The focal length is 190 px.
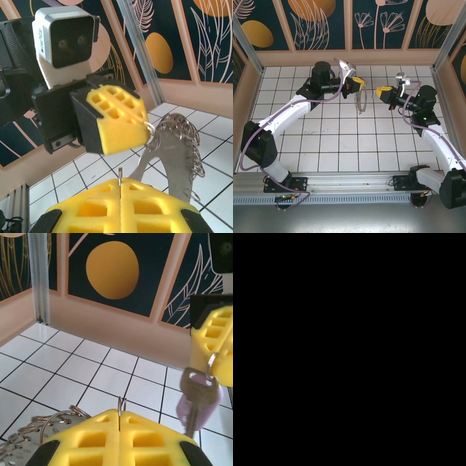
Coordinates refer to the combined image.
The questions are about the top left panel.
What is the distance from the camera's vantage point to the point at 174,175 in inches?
6.73

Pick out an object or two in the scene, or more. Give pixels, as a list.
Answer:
- keyring (182,123)

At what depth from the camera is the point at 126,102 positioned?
0.544 feet

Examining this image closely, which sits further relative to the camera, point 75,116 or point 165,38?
point 165,38

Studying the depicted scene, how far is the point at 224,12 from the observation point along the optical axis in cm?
49.2

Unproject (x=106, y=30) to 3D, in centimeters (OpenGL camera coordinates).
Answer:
(-4.4, 35.8, -80.3)

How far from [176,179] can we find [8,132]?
0.726m

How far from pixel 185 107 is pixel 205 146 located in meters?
0.276

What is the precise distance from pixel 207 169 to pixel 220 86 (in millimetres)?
290

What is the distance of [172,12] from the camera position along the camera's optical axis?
632 mm

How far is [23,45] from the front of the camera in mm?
213

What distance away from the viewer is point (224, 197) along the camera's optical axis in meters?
0.406

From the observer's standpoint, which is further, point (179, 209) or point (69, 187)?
point (69, 187)

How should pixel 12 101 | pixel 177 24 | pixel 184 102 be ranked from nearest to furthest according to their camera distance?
pixel 12 101, pixel 177 24, pixel 184 102

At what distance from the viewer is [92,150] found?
0.574 feet

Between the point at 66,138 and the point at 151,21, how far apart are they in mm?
696

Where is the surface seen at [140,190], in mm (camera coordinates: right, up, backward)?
(10, -30, -77)

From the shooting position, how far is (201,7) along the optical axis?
1.771 feet
